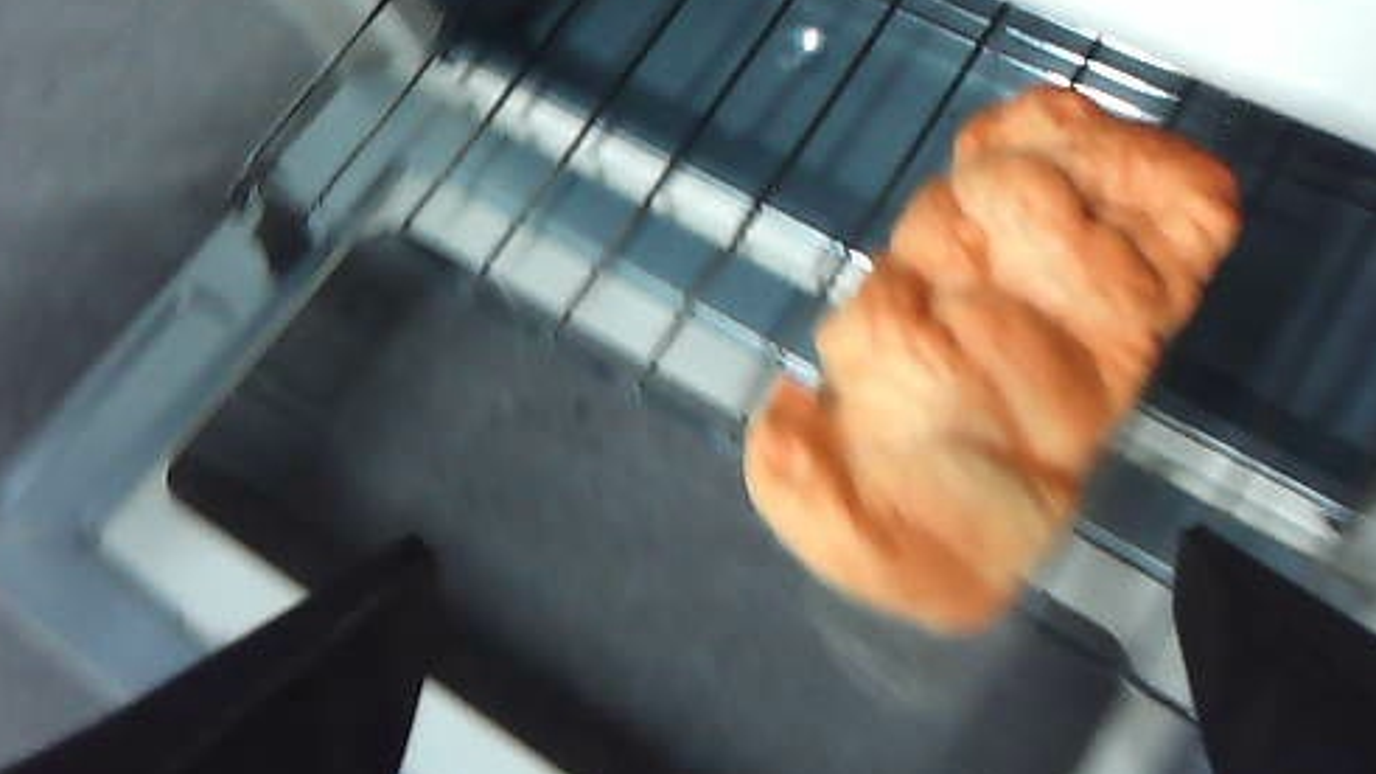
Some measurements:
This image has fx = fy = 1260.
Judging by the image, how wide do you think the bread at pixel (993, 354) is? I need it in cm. Approximately 5 cm.
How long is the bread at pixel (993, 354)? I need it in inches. Approximately 4 in.
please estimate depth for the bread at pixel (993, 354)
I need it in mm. Approximately 213 mm.
